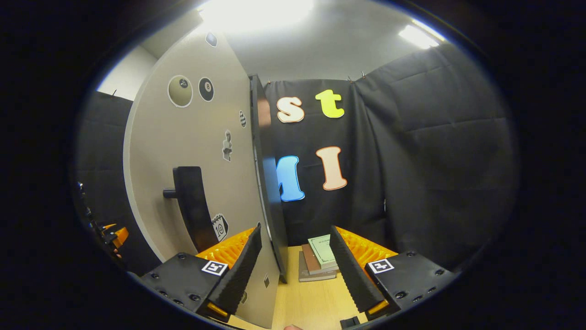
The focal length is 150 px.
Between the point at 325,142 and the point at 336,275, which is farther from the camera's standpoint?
the point at 325,142

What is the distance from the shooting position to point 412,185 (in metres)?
0.590

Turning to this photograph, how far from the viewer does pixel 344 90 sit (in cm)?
91.9

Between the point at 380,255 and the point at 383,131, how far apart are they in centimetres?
87.7

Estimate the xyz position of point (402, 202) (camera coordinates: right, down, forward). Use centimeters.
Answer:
(60.5, 21.4, 63.5)

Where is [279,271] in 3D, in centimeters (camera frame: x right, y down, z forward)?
(-5.0, 40.8, 39.2)

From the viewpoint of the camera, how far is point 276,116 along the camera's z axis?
87.0 centimetres

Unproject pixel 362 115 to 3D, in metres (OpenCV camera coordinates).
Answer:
(0.464, -0.405, 0.855)

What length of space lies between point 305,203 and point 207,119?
74.4 cm

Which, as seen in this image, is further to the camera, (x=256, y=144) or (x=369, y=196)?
(x=369, y=196)

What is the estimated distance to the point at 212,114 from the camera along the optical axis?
0.185 m

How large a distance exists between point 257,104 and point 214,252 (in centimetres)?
40.9

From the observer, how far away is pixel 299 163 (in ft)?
2.770

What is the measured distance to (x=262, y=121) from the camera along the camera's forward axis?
41.6 centimetres

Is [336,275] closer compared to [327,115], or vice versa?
[336,275]

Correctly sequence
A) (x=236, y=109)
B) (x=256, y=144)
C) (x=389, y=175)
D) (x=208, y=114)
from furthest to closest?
(x=389, y=175), (x=256, y=144), (x=236, y=109), (x=208, y=114)

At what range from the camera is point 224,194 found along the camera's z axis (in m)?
0.202

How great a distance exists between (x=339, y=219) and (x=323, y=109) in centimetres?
81.7

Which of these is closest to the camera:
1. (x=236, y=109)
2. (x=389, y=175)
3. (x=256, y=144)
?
(x=236, y=109)

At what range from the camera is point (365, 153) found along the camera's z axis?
2.739 feet

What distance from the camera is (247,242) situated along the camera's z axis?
0.110m

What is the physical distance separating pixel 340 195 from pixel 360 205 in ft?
0.509

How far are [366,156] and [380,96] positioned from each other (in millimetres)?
468
